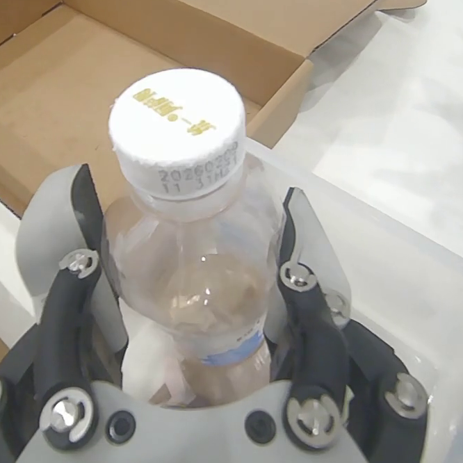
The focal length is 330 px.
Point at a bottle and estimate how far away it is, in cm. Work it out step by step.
Pixel: (192, 242)
Endpoints: (105, 233), (278, 241)
Size in pixels = sqrt((278 - 105)^2 + (241 - 233)^2) = 173 px
Actual size: about 5.9 cm
Depth = focal length * actual size / size in pixels = 330 * 5.9 / 173 = 11.3 cm
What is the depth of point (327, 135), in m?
0.292
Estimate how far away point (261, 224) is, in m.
0.112
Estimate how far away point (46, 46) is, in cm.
36.1
